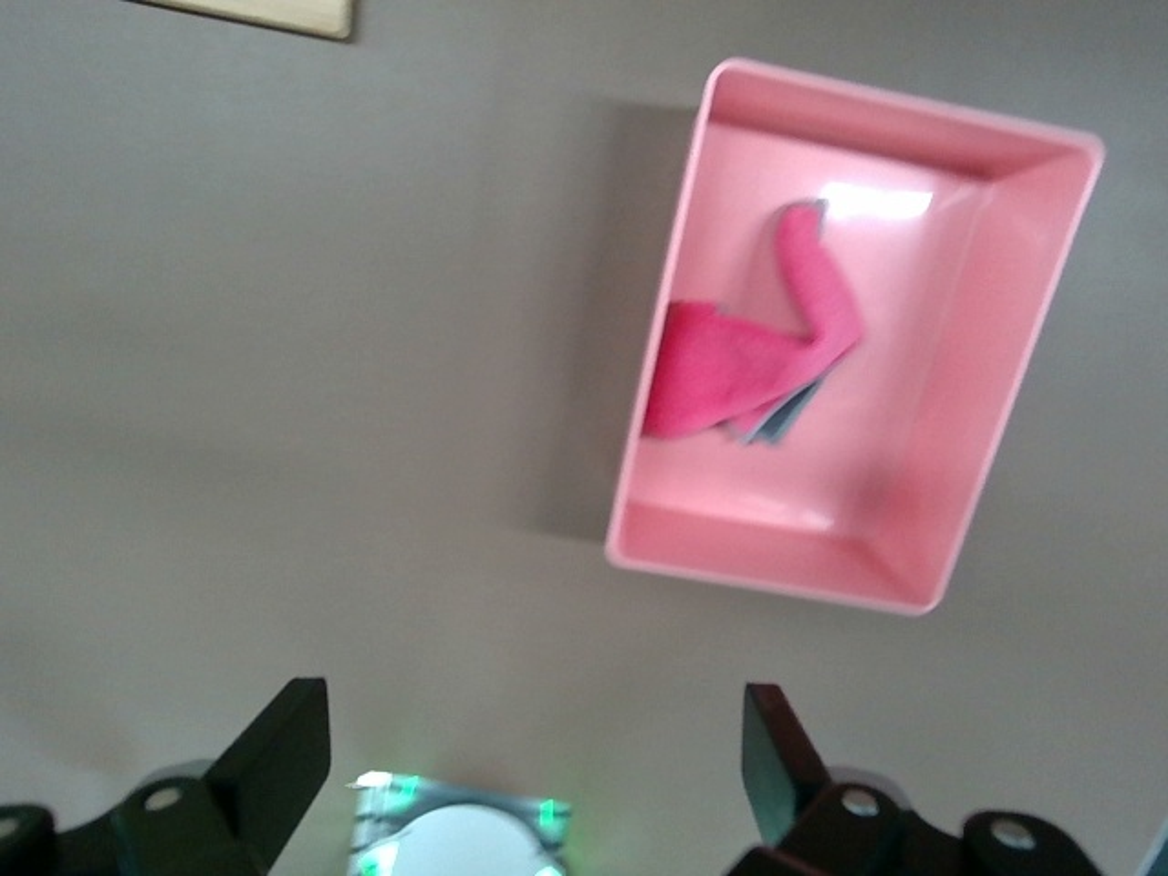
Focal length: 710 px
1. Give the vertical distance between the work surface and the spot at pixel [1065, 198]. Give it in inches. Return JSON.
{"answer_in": 3.3}
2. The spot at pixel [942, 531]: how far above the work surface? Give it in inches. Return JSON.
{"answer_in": 3.1}
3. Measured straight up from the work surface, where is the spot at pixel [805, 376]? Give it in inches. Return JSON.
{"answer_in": 0.8}
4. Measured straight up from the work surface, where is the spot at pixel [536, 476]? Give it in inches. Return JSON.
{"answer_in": 0.0}
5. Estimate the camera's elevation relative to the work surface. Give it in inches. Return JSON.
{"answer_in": 21.4}
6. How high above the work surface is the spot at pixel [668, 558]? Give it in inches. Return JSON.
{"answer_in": 3.5}
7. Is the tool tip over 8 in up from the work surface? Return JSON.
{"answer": true}
